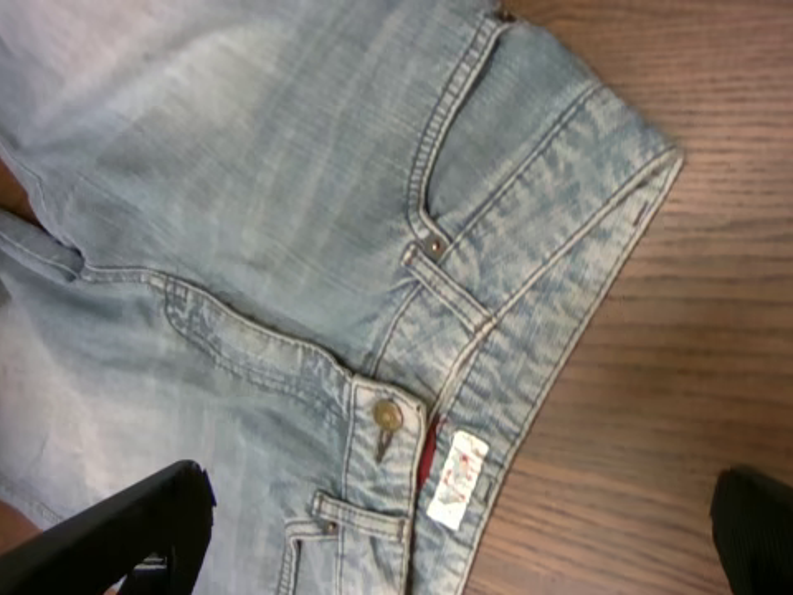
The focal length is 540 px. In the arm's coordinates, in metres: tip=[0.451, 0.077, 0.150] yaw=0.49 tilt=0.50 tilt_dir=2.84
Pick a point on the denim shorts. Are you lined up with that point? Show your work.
Denim shorts: at (346, 182)
Going straight down, the gripper lands at: (588, 347)
Offset right in the image ≈ -0.128 m
Offset up in the image ≈ 0.079 m
Image right, in the arm's axes = (cos(yaw), sin(yaw)) = (cos(0.49), sin(0.49)) = (0.882, 0.471)
Image up, in the arm's axes = (-sin(yaw), cos(yaw)) = (-0.471, 0.882)
Move = offset right * image right + offset up * image up = -0.128 * (0.882, 0.471) + 0.079 * (-0.471, 0.882) = (-0.150, 0.009) m
Goal = tip + move = (0.451, 0.077) + (-0.150, 0.009) = (0.301, 0.086) m
Distance to move = sqrt((-0.150)^2 + 0.009^2) = 0.150 m
Lined up (within 0.02 m)? 0.150 >= 0.02, so no
